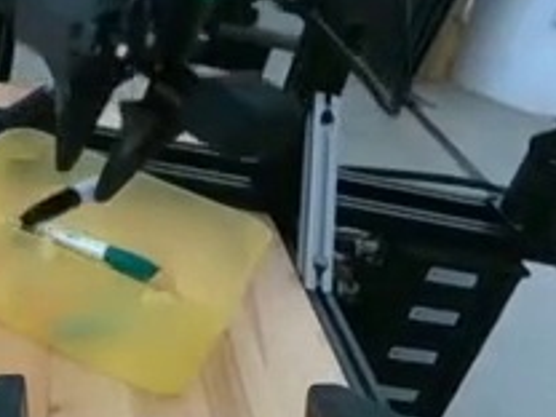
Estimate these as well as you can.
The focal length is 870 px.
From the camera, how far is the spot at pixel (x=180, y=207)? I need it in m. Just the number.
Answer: 0.564
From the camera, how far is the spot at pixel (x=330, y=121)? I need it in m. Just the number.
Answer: 0.691
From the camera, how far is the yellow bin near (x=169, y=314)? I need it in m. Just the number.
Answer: 0.450
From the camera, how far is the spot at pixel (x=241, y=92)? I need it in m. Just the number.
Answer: 0.438
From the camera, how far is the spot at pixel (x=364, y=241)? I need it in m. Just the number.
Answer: 0.769
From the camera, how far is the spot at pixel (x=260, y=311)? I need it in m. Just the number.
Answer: 0.587
